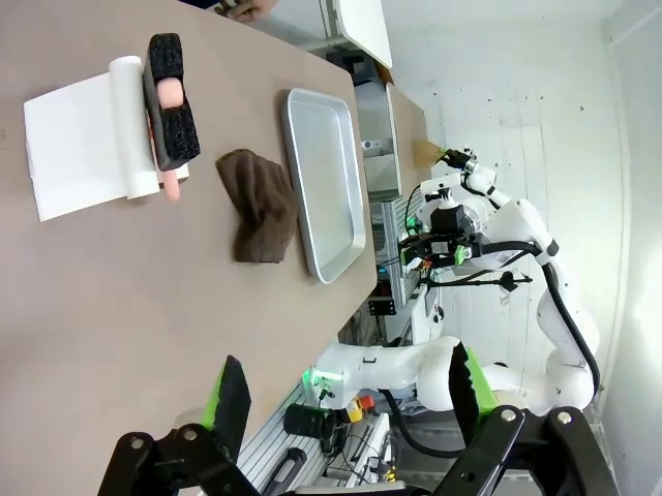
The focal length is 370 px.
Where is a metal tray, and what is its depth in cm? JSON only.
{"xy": [323, 160], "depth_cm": 76.2}
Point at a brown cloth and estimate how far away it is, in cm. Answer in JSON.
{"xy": [259, 186], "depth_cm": 51.4}
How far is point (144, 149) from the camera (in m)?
0.241
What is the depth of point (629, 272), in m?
3.011
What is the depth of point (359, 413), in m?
1.084
